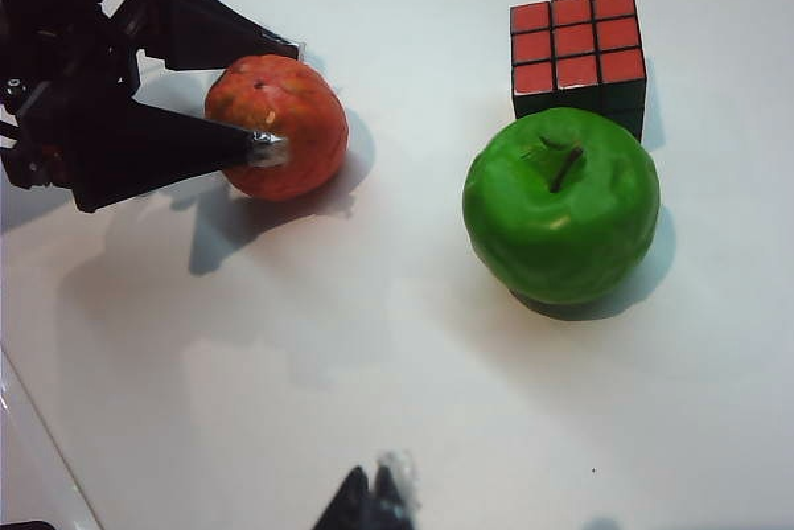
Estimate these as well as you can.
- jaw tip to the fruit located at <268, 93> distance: 23.9 cm
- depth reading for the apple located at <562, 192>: 22.8 cm
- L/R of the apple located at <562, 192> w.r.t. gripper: right
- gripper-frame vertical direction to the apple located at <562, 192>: down
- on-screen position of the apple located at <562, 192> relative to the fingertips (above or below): above
